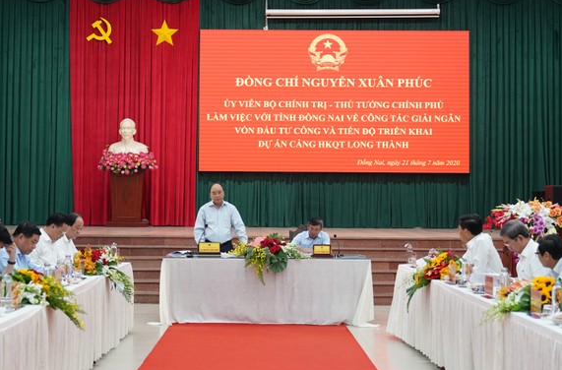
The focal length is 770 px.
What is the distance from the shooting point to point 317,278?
26.2 ft

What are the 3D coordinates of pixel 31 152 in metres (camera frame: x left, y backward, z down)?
(4.22, -13.12, -0.56)

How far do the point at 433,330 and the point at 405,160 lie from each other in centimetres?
706

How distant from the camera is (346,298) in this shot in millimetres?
8008

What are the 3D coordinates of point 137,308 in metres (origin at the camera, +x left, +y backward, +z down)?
(1.73, -9.31, 1.48)

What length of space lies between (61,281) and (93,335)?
0.75 m

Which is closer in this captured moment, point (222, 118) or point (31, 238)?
point (31, 238)

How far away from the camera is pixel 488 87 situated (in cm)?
1320

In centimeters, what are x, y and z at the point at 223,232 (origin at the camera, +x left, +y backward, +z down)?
(64, -874, 54)

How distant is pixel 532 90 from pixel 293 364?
886 centimetres

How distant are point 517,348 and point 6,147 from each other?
10853 millimetres

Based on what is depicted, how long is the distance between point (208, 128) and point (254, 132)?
2.54ft

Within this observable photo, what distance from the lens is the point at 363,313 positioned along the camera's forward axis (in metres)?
7.91

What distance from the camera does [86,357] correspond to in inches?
223

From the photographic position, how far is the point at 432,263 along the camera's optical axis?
635cm

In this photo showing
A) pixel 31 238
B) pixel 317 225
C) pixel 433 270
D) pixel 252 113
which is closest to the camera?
pixel 31 238

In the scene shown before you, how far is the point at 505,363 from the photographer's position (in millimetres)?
4385

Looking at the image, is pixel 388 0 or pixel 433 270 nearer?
pixel 433 270

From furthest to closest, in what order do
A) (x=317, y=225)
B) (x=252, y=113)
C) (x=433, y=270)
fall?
(x=252, y=113)
(x=317, y=225)
(x=433, y=270)

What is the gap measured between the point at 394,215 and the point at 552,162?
9.36ft

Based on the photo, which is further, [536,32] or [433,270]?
[536,32]

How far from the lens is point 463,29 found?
13133mm

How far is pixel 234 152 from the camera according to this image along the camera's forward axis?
1291 centimetres
